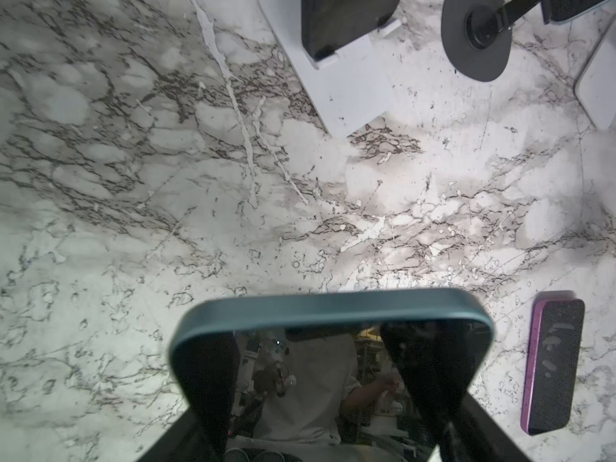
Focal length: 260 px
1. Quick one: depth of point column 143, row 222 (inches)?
7.2 in
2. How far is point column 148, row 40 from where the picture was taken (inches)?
7.1 in
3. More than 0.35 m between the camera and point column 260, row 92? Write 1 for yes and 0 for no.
0
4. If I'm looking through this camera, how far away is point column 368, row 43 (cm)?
20.2 cm
